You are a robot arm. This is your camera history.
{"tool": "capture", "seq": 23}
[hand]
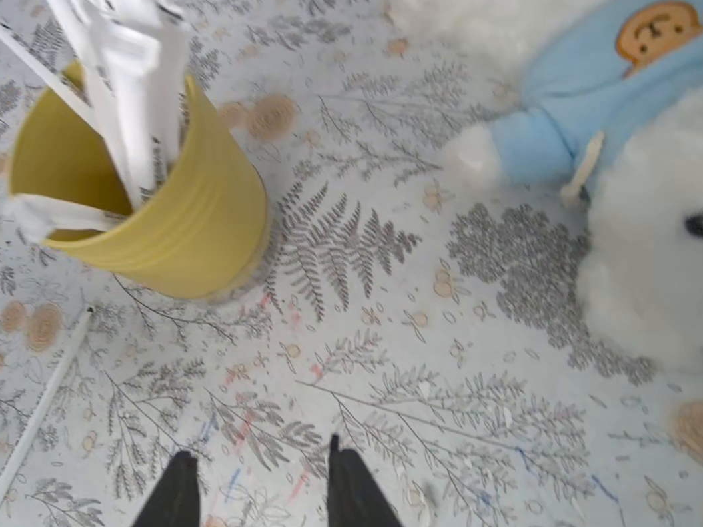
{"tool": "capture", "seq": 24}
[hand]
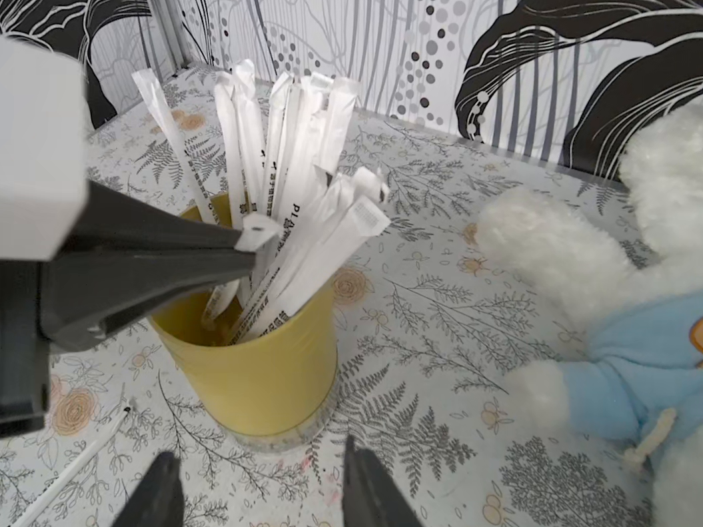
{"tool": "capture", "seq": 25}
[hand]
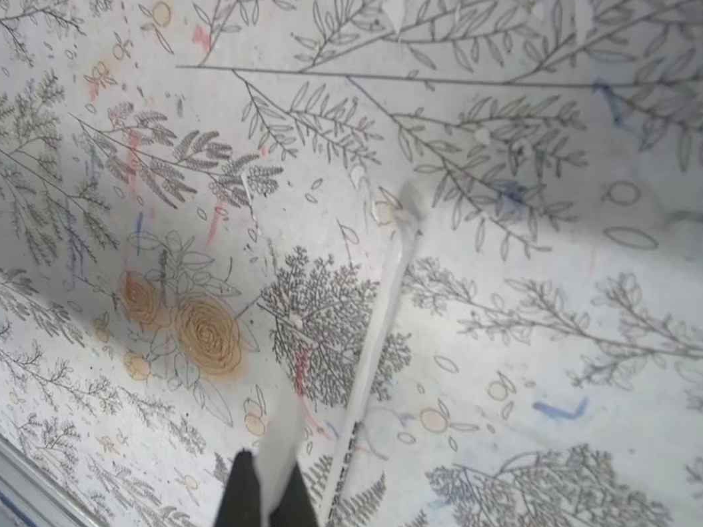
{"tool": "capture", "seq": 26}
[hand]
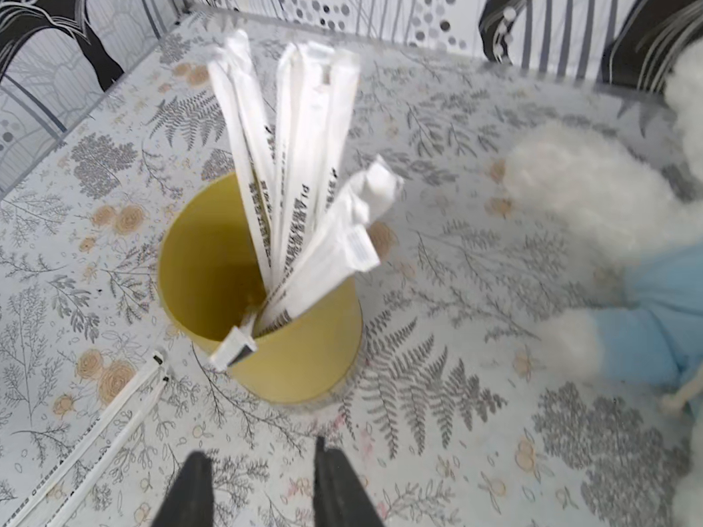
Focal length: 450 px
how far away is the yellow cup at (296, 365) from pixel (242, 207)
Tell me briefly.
Best guess: 10.8 centimeters.
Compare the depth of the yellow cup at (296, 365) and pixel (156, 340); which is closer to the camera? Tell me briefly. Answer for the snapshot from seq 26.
Should be the yellow cup at (296, 365).
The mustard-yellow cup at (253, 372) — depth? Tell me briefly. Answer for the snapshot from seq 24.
24.5 centimeters from the camera.
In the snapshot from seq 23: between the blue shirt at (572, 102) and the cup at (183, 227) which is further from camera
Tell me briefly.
The blue shirt is further away.
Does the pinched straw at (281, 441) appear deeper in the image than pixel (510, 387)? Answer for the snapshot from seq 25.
Nope.
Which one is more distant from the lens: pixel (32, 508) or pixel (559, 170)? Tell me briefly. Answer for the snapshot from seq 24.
That would be pixel (559, 170).
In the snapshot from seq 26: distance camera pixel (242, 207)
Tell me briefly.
30.5 centimeters, roughly.
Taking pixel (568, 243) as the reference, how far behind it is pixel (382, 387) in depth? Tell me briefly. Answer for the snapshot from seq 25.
Looks like 3.7 centimeters.
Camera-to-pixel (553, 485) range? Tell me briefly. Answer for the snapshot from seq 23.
28.0 centimeters, roughly.
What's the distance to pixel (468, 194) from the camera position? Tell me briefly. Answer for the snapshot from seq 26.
I'd estimate 44.1 centimeters.
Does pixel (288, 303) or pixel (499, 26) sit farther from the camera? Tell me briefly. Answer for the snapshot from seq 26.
The more distant is pixel (499, 26).
